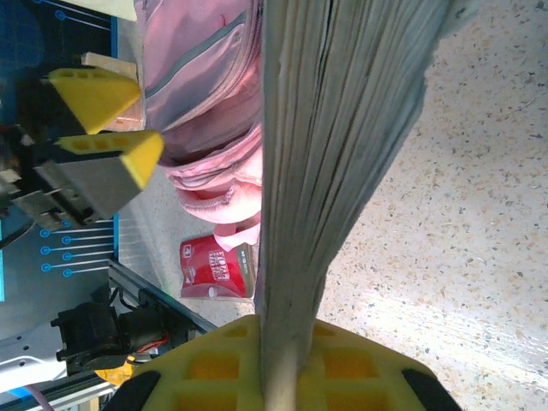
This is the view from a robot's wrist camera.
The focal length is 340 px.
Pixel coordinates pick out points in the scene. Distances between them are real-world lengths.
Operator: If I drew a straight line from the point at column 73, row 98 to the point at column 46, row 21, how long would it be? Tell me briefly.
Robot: Best guess: 0.589 metres.
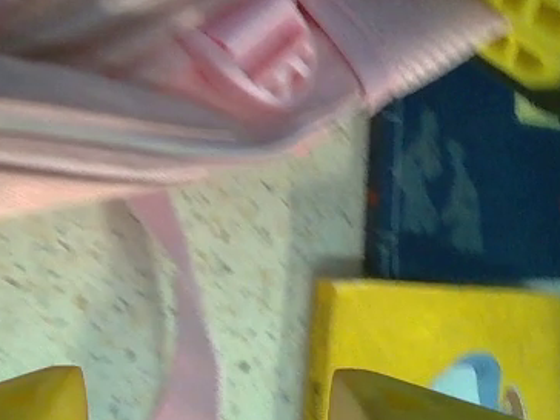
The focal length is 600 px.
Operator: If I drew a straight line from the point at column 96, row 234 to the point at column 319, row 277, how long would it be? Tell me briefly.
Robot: Best guess: 0.095 metres.
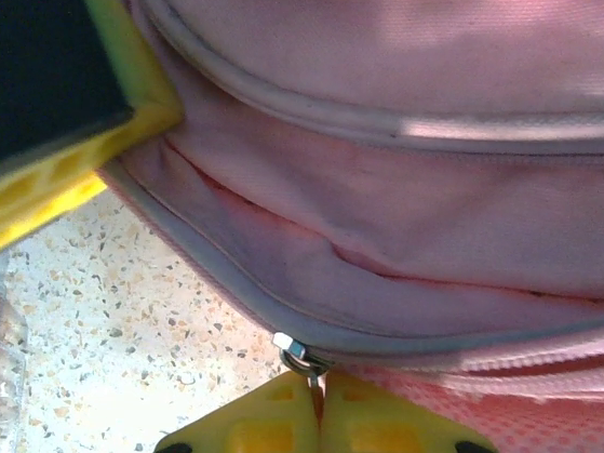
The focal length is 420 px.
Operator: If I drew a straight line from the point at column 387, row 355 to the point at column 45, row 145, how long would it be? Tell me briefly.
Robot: Best guess: 0.073 metres.
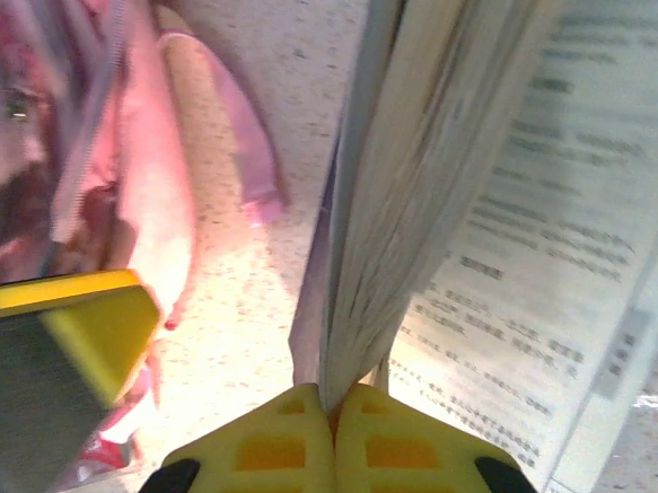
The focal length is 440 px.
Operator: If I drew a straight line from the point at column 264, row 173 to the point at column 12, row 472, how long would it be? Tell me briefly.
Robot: Best guess: 0.152 metres.
